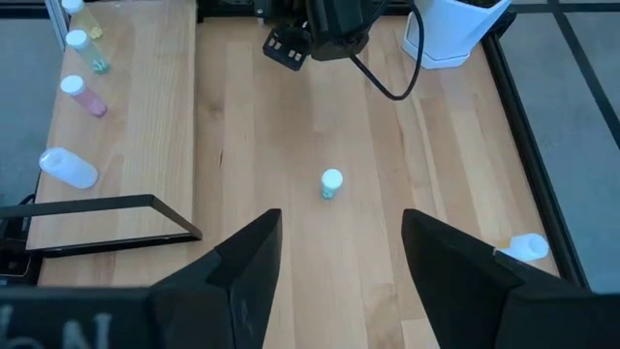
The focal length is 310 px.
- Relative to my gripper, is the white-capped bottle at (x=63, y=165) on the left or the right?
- Left
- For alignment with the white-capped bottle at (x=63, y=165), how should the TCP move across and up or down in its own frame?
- Left by 29.5 cm and down by 6.2 cm
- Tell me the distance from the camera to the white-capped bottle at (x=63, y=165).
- 35.6 cm
